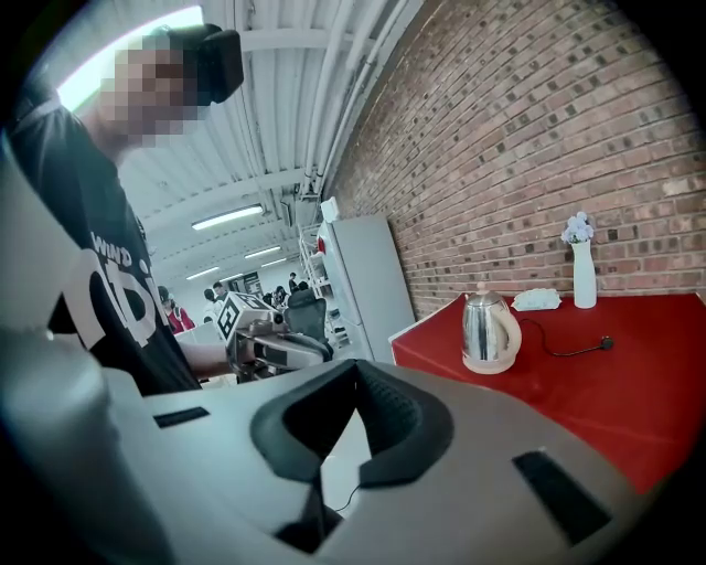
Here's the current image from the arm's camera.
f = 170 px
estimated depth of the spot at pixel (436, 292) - 121 cm
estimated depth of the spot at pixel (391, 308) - 140 cm
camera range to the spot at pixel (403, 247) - 143 cm
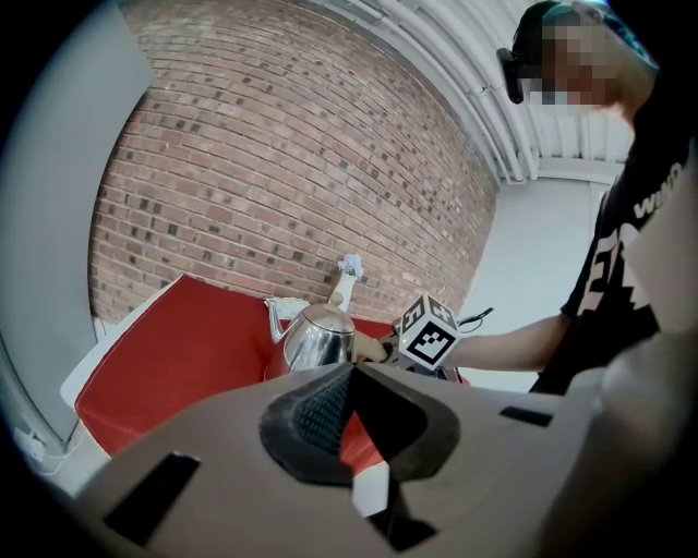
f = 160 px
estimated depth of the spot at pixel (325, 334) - 25 cm
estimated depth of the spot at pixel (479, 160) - 112 cm
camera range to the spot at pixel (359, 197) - 75 cm
